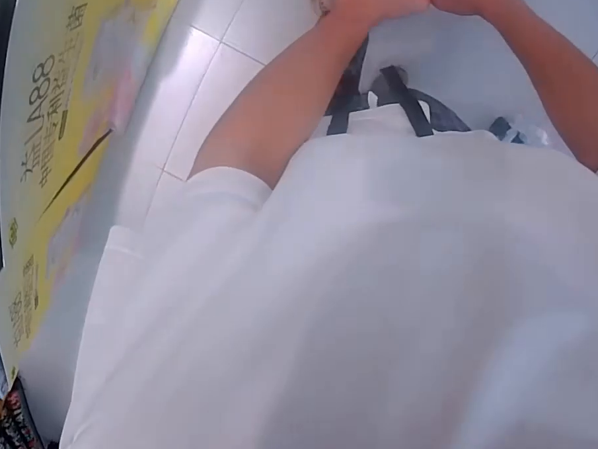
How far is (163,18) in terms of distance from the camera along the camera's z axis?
47.18 inches

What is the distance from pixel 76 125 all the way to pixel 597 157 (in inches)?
49.84

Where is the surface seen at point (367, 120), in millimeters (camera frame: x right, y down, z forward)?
(88, -135, 517)

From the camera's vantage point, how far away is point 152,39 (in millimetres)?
1238

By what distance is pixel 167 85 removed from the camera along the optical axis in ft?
4.574

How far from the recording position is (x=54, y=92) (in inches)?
32.00

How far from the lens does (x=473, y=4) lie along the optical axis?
0.389 metres

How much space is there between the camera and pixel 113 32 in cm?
103.2

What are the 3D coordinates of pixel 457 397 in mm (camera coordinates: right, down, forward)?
(67, 79, 161)

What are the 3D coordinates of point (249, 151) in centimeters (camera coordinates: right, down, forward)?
(-3.9, -5.6, 31.3)

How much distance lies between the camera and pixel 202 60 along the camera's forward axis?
133.1cm

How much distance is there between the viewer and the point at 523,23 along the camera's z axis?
349 mm

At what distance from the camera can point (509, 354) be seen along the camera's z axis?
174 mm
